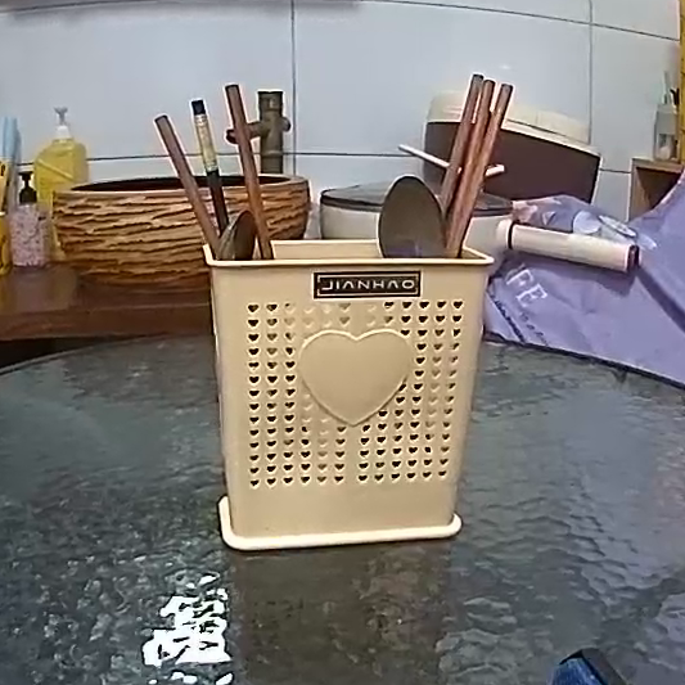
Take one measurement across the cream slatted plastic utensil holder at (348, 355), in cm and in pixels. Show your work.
Actual size ≈ 13.2 cm
Edge pixels: (219, 398), (473, 387)
Apparent size = √((473 − 219)² + (398 − 387)²) = 254 px
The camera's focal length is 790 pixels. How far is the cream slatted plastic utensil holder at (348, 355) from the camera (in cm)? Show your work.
Depth = focal length × actual size / apparent size = 790 × 13.2 / 254 = 41.1 cm
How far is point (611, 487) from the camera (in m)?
0.49
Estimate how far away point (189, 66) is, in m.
1.32
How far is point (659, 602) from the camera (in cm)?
36.2
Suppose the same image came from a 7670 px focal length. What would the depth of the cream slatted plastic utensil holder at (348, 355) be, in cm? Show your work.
Depth = focal length × actual size / apparent size = 7670 × 13.2 / 254 = 398.6 cm
